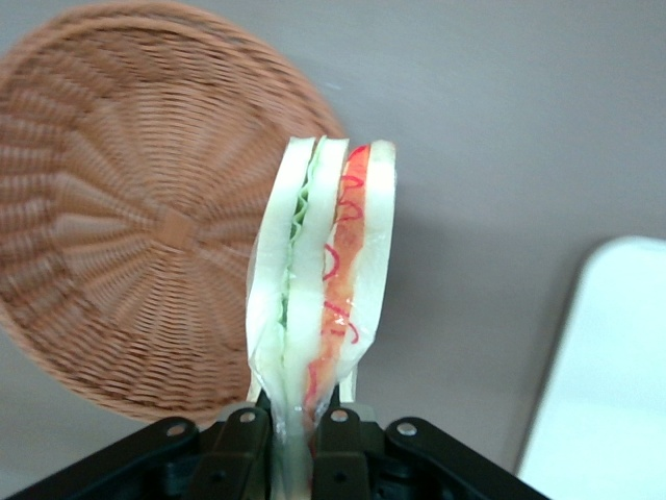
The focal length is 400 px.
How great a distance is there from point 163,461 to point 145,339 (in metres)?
0.271

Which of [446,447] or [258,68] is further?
[258,68]

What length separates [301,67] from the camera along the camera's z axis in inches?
11.45

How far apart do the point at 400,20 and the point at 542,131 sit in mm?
128

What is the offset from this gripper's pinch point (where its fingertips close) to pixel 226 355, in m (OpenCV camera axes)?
(-0.079, 0.031, 0.173)

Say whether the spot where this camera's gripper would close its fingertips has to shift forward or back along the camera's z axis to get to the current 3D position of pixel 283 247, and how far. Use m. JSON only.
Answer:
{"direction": "back", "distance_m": 0.018}

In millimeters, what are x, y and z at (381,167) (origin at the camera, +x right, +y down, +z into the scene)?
(19, -37, 169)

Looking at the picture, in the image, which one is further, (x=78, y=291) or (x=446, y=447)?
(x=78, y=291)

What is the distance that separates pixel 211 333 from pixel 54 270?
0.138 meters

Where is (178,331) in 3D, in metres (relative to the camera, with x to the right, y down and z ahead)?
(-0.132, 0.064, 0.338)

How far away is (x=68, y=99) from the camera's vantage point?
0.943ft

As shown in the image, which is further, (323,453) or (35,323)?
(35,323)

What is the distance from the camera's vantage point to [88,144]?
30.6cm

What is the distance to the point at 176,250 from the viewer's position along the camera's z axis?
0.320 meters

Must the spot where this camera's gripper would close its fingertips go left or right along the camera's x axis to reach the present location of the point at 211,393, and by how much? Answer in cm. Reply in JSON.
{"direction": "left", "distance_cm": 8.5}

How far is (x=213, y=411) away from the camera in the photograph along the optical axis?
30.3cm

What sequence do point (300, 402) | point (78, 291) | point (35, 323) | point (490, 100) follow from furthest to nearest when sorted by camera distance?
1. point (78, 291)
2. point (35, 323)
3. point (490, 100)
4. point (300, 402)

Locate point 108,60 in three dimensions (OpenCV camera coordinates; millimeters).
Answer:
(-154, -131, 271)

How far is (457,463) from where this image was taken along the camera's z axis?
9.5 centimetres

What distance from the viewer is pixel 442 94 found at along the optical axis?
0.288 metres

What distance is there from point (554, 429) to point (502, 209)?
0.648 ft

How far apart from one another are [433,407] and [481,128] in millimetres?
232

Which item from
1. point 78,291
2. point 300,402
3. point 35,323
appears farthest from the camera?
point 78,291

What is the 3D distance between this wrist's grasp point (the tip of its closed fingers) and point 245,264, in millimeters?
171

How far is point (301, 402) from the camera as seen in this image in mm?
132

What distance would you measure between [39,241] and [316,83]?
0.252m

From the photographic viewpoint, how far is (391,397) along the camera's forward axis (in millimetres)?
350
